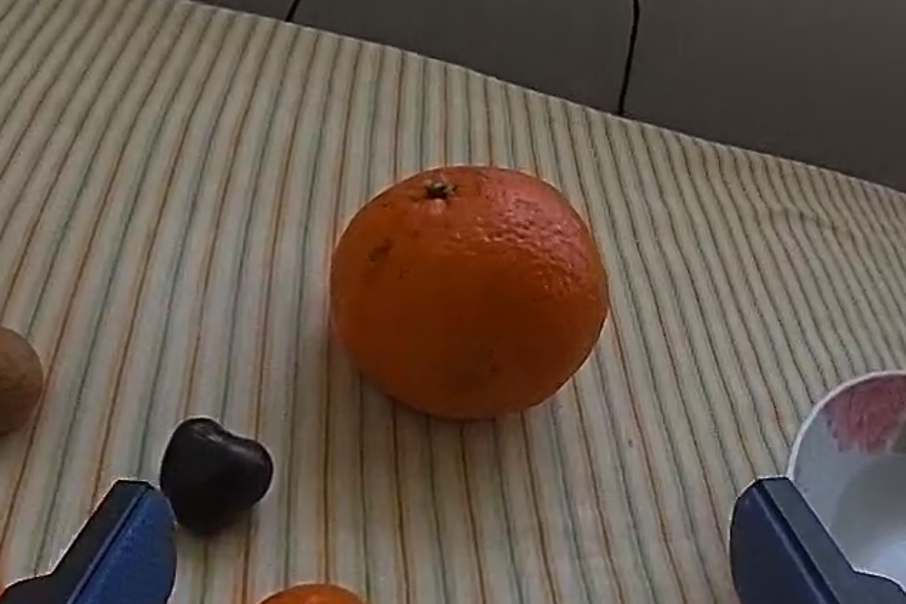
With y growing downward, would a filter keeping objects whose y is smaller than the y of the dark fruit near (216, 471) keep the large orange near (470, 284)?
yes
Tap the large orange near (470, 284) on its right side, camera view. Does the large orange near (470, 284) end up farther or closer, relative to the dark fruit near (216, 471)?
closer
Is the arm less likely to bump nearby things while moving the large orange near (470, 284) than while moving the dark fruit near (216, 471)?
no
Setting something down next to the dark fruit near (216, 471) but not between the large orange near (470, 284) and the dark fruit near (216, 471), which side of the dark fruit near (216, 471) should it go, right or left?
left
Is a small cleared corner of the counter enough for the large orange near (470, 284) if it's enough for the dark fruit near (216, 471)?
no
